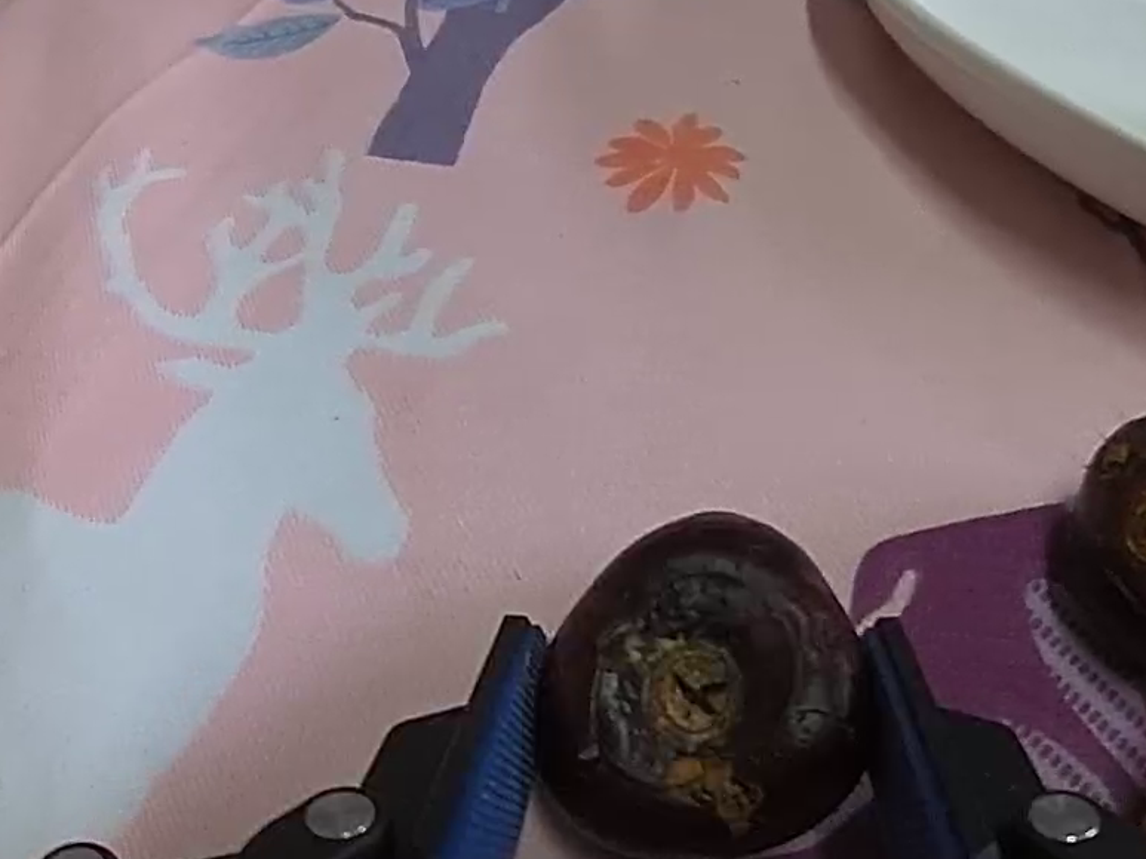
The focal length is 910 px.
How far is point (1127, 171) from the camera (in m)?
0.159
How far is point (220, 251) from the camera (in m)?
0.176
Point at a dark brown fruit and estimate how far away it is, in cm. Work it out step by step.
Position in the image: (699, 726)
Edge pixels: (541, 700), (856, 677)
Size in the image = √((856 - 541)² + (700 - 677)²) = 316 px
True size ≈ 3.8 cm
Distance = focal length × true size / size in the image = 910 × 3.8 / 316 = 10.9 cm
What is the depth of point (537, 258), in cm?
17.9
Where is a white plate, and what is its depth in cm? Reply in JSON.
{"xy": [1102, 15], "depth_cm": 25.7}
